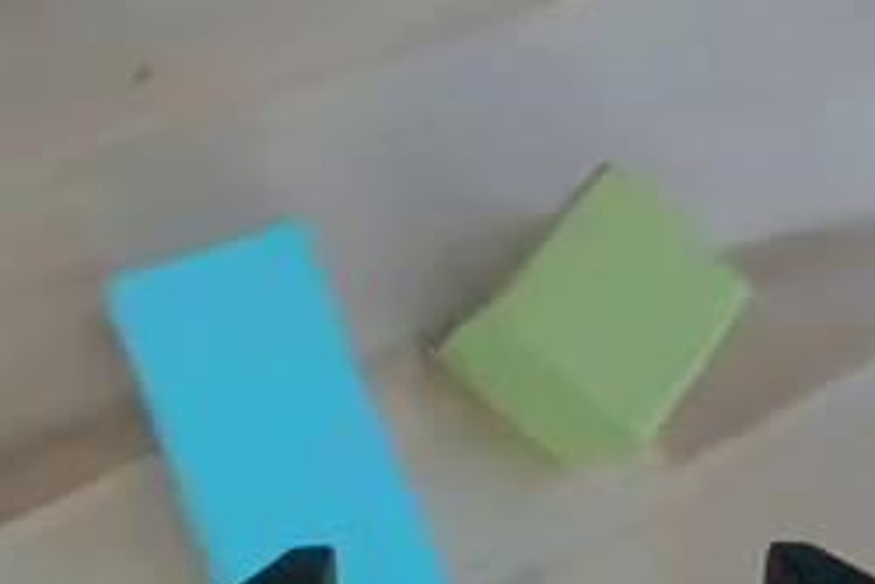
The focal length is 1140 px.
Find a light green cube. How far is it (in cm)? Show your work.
Location: (593, 319)
Opposite edges: (515, 428), (699, 227)
Size in pixels = sqrt((699 - 515)^2 + (428 - 227)^2) = 273 px
Actual size ≈ 4.1 cm
Depth = focal length * actual size / size in pixels = 1140 * 4.1 / 273 = 17.1 cm
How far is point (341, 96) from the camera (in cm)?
18.8
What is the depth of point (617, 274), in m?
0.162
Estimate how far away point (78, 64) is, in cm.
17.7
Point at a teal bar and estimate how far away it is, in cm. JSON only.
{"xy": [355, 512], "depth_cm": 15.7}
